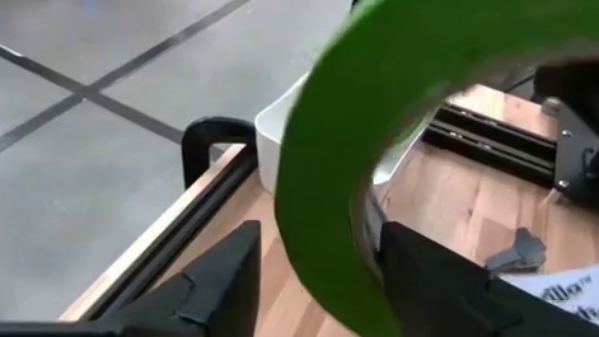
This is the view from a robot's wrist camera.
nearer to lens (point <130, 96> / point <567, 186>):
Point <567, 186>.
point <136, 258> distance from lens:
36 centimeters.
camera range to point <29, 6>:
258 centimeters.
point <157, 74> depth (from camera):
217 centimeters.
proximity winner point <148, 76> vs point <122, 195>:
Point <122, 195>.
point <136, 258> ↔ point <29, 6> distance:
294 centimeters.
